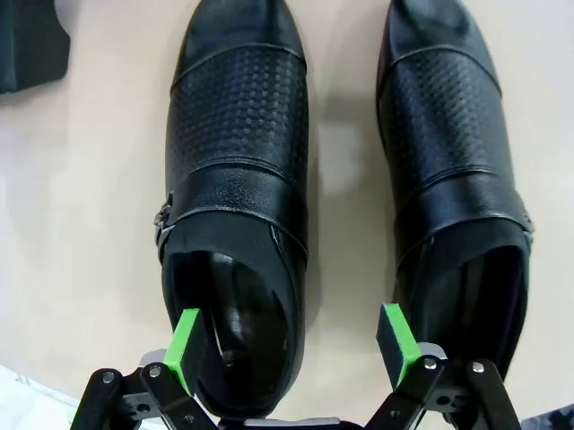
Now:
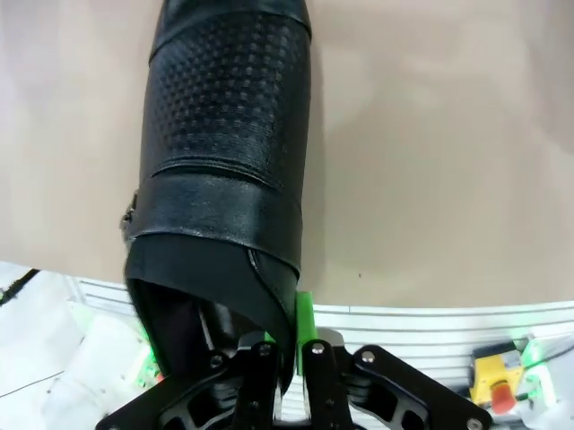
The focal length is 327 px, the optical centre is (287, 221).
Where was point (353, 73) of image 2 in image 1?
[143, 296]
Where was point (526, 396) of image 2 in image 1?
out of view
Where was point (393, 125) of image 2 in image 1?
[170, 328]
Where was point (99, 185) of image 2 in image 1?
[26, 324]
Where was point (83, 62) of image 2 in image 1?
[11, 248]
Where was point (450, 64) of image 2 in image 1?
hidden
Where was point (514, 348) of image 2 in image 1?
out of view
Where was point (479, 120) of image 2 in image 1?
hidden
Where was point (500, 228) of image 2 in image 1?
hidden
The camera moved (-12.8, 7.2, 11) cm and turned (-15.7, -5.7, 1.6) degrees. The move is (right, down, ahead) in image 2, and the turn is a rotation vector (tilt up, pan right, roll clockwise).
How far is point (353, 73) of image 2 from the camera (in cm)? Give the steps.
Same point in image 1: (143, 296)
Lens distortion: too large to triangulate
Estimated depth ≈ 15.7 cm
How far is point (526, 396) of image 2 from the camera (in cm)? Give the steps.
Same point in image 1: out of view, so can't triangulate
Estimated depth ≈ 38.0 cm
